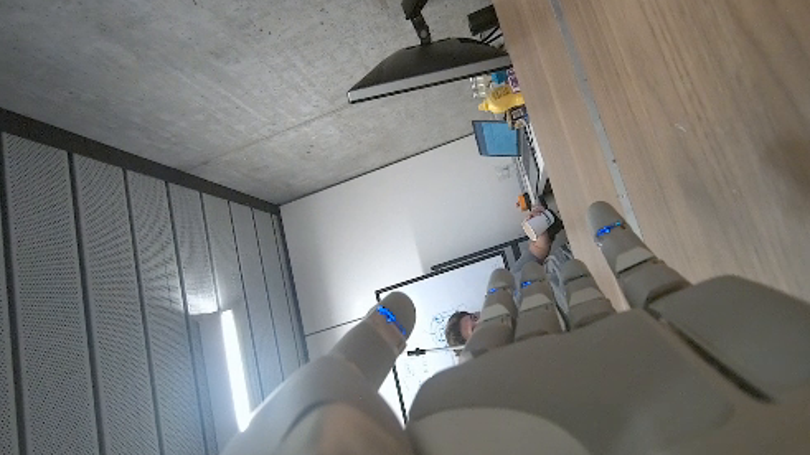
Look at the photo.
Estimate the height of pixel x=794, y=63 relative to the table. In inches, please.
Pixel x=794, y=63 is 0.0 inches above the table.
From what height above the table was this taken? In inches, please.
The lens's height over the table is 4.1 inches.
